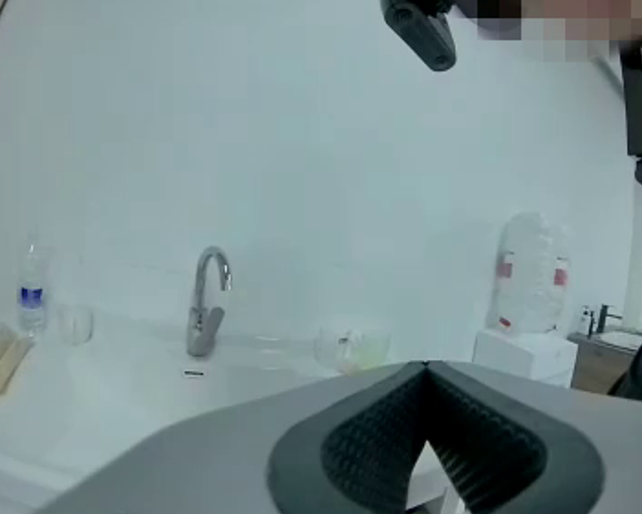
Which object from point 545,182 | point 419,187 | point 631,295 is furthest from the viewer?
point 631,295

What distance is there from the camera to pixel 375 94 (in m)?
0.74

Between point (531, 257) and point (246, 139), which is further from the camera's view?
point (531, 257)

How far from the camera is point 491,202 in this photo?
88.7 cm

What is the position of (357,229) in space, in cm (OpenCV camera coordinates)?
(10.0, -7.7, 77.6)

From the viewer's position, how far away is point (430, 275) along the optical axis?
2.792 feet

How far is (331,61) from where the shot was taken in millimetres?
698

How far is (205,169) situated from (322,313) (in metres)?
0.47

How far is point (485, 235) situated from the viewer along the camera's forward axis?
0.89 metres

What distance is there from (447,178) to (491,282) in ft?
1.49

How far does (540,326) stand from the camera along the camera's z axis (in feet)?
2.90

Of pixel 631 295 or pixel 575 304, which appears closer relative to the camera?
pixel 575 304

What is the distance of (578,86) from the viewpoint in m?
0.99

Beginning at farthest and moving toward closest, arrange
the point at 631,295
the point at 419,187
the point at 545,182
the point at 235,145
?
the point at 631,295 → the point at 545,182 → the point at 419,187 → the point at 235,145

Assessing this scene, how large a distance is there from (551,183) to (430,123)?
0.76 m

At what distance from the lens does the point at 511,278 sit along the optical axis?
35.38 inches

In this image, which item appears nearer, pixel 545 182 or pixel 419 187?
pixel 419 187

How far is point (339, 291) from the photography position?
2.566ft

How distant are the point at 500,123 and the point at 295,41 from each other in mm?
818

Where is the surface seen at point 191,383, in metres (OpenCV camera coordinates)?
(-0.292, 0.269, 0.600)

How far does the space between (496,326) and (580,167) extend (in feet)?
3.60

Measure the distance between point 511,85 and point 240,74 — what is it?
1.06 m

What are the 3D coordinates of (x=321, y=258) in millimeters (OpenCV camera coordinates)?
(-1, 5, 761)
